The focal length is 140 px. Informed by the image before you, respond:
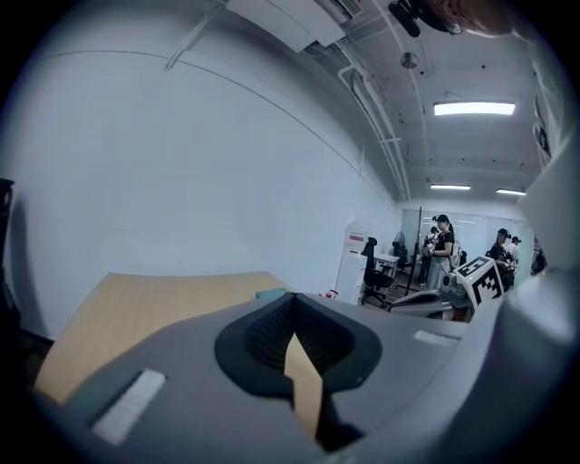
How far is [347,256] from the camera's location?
5.887 ft

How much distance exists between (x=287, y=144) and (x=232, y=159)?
0.509 meters

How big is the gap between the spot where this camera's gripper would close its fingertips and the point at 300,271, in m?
1.257

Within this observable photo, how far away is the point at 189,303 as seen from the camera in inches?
16.93

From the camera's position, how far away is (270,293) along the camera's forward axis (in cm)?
60.1

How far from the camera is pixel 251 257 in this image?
950mm

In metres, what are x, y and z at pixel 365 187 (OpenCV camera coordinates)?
(1.303, -0.752, 2.200)

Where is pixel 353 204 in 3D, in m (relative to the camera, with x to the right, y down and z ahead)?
(0.925, -0.378, 1.929)

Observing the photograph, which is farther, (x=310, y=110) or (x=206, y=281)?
(x=310, y=110)

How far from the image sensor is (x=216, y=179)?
73.6cm

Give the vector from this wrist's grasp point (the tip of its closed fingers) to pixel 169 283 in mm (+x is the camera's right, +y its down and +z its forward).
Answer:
(-603, 209, 405)

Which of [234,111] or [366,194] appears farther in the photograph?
[366,194]

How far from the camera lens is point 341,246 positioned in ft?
5.917

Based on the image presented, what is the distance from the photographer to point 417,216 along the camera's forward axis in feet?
12.143

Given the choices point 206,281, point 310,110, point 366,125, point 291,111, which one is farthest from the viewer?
point 366,125

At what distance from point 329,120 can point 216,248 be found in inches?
71.72

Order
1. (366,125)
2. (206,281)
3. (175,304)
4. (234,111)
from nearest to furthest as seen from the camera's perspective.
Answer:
(175,304) < (206,281) < (234,111) < (366,125)

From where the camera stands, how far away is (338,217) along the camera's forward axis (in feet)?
5.492

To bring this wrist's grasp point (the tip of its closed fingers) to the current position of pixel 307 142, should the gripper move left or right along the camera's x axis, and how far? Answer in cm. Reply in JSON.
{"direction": "right", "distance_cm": 14.5}

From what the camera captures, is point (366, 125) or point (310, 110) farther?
point (366, 125)

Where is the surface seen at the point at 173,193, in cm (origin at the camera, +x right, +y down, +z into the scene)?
(-63.5, -19.5, 59.1)

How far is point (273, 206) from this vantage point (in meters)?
1.027

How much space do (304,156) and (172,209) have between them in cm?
112.5

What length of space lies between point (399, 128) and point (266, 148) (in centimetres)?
334.0

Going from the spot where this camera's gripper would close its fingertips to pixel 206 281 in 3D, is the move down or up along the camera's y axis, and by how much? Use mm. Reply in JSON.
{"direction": "down", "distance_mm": 226}

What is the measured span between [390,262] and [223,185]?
284.1cm

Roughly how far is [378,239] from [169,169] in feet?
12.352
